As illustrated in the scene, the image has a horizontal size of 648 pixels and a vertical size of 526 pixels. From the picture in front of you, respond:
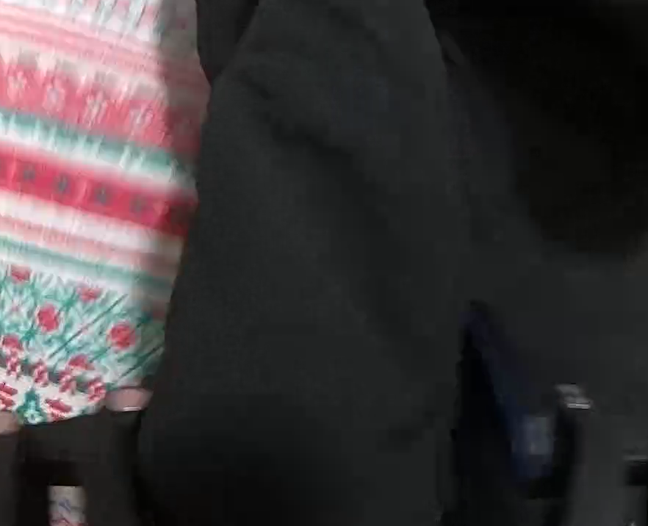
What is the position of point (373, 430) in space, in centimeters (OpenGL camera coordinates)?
(0.9, -3.2, -8.2)

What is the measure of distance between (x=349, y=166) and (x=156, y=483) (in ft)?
0.238

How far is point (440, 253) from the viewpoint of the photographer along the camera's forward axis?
0.303 feet

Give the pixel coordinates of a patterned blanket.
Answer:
[34,88]

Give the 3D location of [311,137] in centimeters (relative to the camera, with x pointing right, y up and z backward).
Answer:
(-0.3, 2.5, -8.9)

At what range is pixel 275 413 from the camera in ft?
0.258

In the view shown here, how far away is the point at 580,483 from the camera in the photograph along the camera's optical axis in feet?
0.173

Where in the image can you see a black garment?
(364, 192)

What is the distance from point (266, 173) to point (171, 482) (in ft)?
0.206

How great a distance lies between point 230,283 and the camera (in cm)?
8.5

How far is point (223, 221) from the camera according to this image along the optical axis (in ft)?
0.290

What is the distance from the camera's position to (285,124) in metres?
0.090

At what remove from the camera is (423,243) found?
0.298ft

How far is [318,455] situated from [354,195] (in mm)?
51

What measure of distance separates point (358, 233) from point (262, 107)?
0.111ft

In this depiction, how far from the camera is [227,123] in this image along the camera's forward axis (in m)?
0.093
